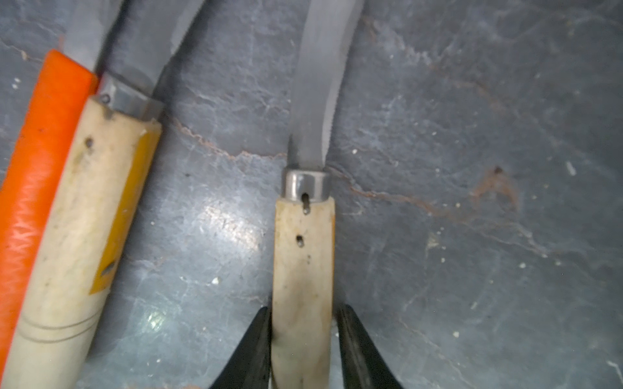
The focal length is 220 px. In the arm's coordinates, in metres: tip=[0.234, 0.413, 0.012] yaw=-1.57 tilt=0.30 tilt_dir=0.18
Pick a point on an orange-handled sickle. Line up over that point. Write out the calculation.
Orange-handled sickle: at (66, 83)
Where the gripper would land: (307, 318)
Offset right in the picture ≈ -0.084 m
Offset up in the picture ≈ 0.088 m
Picture right, in the arm's axes = (cos(yaw), sin(yaw)) = (cos(-1.57), sin(-1.57)) = (0.001, -1.000)
Picture up, in the arm's axes = (-sin(yaw), cos(yaw)) = (1.000, 0.001)
Move = offset right × picture right + offset up × picture up = -0.084 × (0.001, -1.000) + 0.088 × (1.000, 0.001) = (0.088, 0.084) m
Target = tip + move = (0.234, 0.413) + (0.088, 0.084) = (0.322, 0.497) m
Length of the move = √(0.088² + 0.084²) = 0.122 m
Lined up already (within 0.02 m)? 0.122 ≥ 0.02, so no
